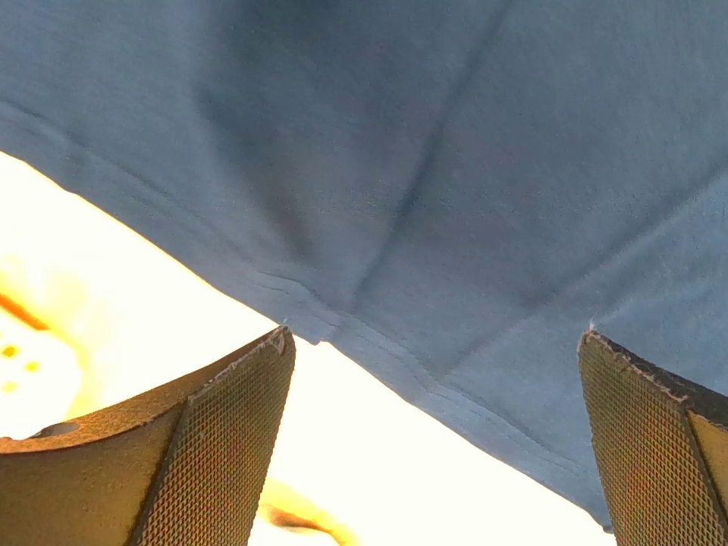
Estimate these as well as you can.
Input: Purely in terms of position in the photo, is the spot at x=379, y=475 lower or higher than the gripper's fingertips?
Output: Lower.
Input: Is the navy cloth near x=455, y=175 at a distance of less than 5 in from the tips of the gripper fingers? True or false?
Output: True.
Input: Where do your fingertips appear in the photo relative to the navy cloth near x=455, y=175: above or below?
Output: Below.
